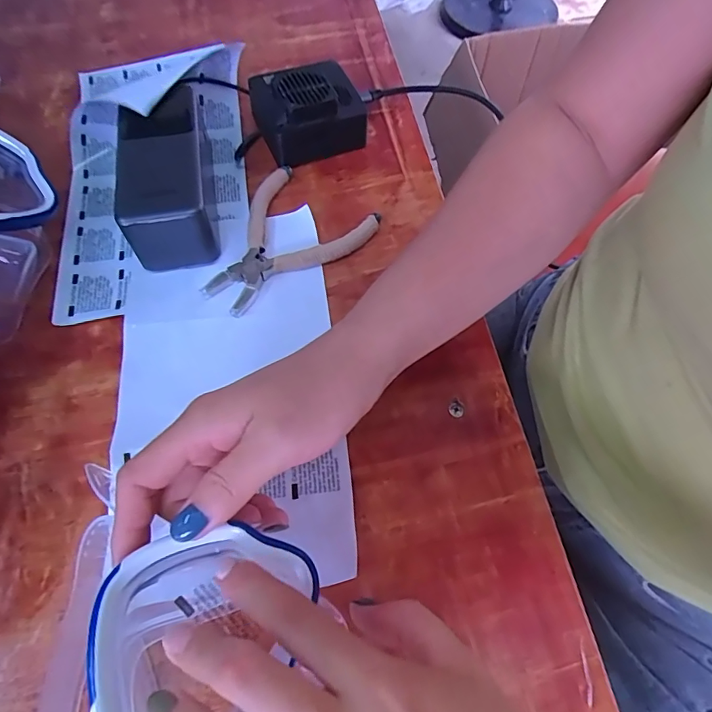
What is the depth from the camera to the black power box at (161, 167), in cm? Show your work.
Edges: (176, 84), (194, 266)
Physical size across the view ≈ 13.0 cm
Size in pixels = √((194 - 176)² + (266 - 84)²) = 183 px
Focal length ≈ 480 px
Depth = focal length × physical size / size in pixels = 480 × 13.0 / 183 = 34.1 cm
